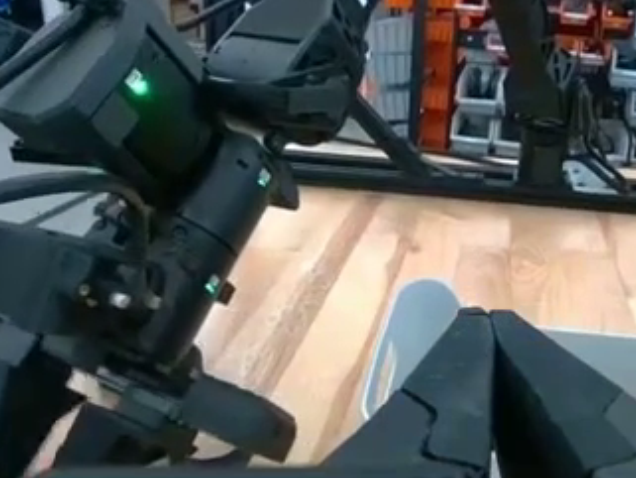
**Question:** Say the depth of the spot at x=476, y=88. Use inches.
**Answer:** approximately 75.5in

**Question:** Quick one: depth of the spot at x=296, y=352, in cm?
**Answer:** approximately 40.6cm

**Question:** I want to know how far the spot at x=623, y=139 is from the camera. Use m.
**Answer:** approximately 1.812m

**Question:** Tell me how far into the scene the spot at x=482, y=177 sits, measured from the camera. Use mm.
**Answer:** approximately 646mm

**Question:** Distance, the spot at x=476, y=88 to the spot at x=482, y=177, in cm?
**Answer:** approximately 137.0cm

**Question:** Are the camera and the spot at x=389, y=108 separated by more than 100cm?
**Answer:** yes

